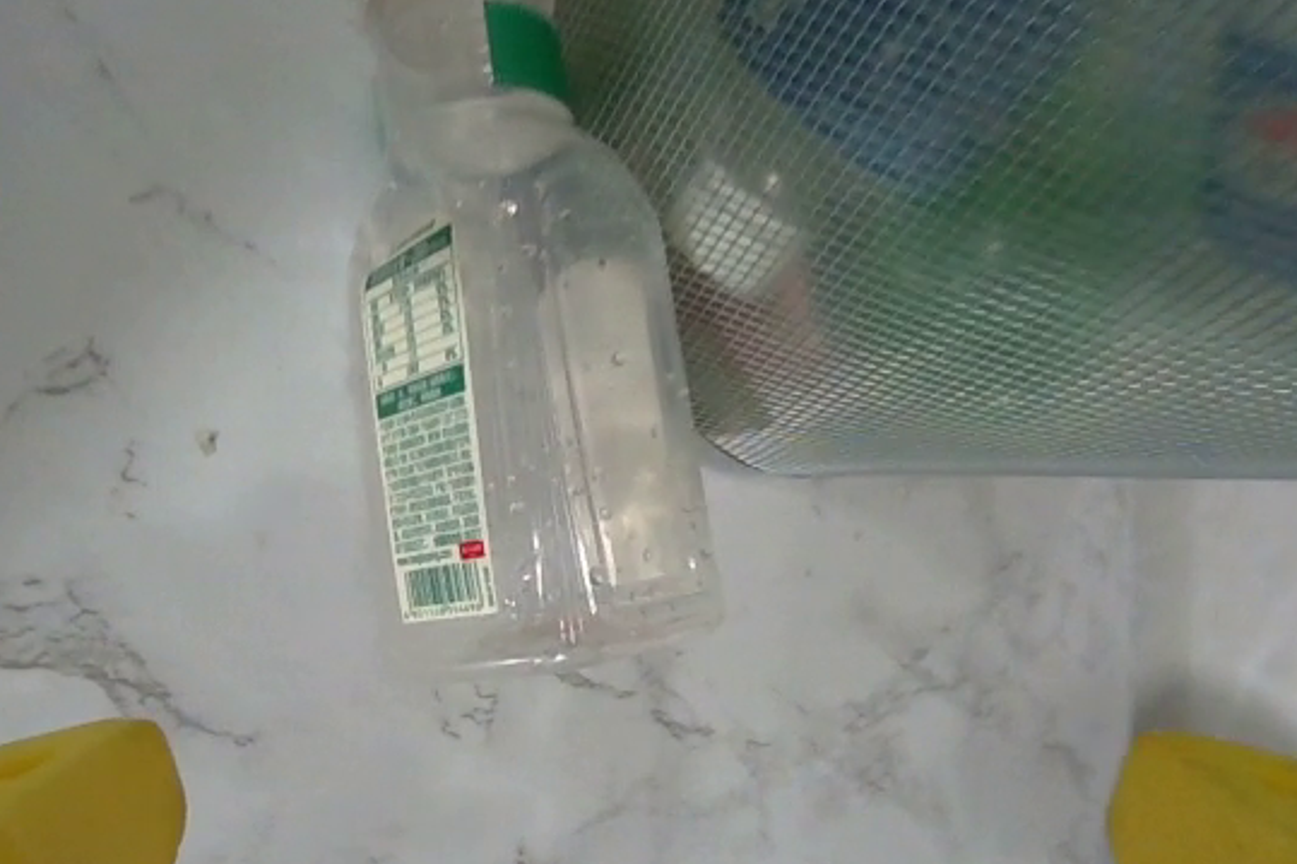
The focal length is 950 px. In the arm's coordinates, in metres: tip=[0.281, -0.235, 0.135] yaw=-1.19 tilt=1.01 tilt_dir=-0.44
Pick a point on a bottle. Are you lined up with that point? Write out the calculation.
Bottle: pixel (545, 504)
Going straight down, the gripper lands at: (153, 676)
Gap right in the image: about 0.041 m
Gap up in the image: about 0.033 m
Image right, in the arm's axes = (cos(yaw), sin(yaw)) = (cos(-1.19), sin(-1.19)) = (0.372, -0.928)
Image up, in the arm's axes = (-sin(yaw), cos(yaw)) = (0.928, 0.372)
Move = gap right * image right + gap up * image up = 0.041 * (0.372, -0.928) + 0.033 * (0.928, 0.372) = (0.046, -0.026) m
New position = tip + move = (0.281, -0.235) + (0.046, -0.026) = (0.327, -0.261) m
Length of the move = sqrt(0.046^2 + (-0.026)^2) = 0.053 m
Lined up (within 0.02 m)? 0.053 >= 0.02, so no
